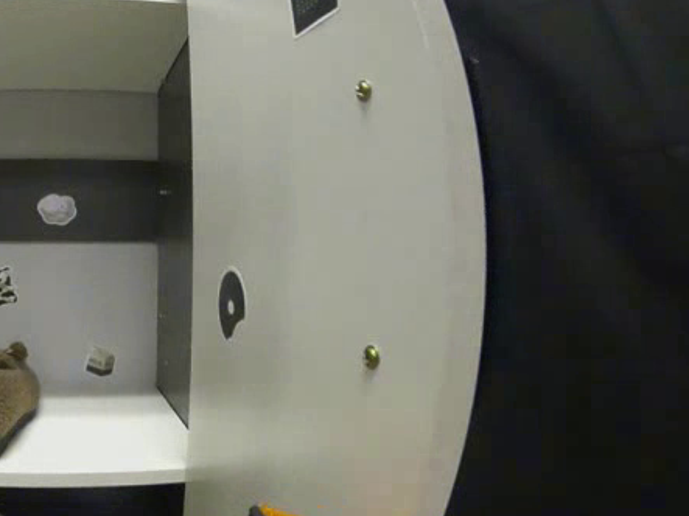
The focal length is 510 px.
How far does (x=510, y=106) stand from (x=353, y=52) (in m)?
1.01

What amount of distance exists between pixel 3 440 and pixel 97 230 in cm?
35.2

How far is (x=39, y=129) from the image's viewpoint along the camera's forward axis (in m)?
0.56

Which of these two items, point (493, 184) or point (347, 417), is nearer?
point (347, 417)

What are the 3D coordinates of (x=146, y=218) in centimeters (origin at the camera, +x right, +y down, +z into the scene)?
(-26.3, -6.3, 63.3)

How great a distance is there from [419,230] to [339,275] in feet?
0.16

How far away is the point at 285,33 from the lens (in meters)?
0.23

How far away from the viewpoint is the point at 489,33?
109.4 cm

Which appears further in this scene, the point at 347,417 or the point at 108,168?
the point at 108,168

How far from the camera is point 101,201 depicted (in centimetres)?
60.1

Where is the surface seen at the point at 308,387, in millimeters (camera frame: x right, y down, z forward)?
(-13, 64, 214)

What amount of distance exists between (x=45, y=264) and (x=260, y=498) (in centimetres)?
49.0

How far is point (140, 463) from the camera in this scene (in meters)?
0.37

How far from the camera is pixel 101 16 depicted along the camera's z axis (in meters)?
0.41

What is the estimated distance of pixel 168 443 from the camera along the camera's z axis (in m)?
0.42

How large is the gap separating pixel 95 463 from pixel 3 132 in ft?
1.65

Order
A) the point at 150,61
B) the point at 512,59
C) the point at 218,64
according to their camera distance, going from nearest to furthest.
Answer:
the point at 218,64, the point at 150,61, the point at 512,59

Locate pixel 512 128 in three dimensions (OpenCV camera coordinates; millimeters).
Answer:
(410, -318, 1061)

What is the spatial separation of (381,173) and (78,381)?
0.59 metres

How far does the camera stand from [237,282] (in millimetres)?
293

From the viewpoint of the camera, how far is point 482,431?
1.02 m

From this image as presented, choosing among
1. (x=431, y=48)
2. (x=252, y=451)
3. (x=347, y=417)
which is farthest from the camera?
(x=252, y=451)

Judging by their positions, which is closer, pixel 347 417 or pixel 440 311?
pixel 440 311
